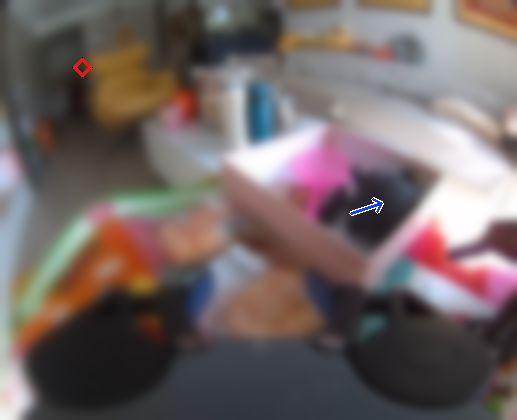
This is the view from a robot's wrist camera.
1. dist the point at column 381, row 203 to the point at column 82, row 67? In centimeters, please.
Around 601.7 cm, point to point.
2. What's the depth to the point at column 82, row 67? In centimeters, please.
347.1 cm or so.
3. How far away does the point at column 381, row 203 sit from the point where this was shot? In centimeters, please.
Somewhere near 19.9 cm.
